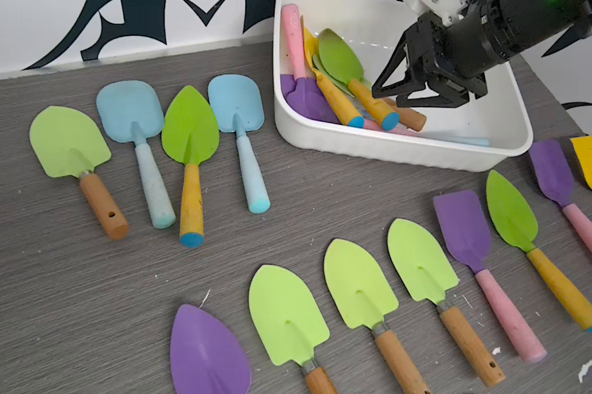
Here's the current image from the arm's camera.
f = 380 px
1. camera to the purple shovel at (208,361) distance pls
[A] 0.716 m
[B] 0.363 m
[B] 0.363 m
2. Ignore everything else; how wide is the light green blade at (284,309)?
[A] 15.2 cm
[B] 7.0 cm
[B] 7.0 cm
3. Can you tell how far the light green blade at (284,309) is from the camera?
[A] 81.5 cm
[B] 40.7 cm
[B] 40.7 cm
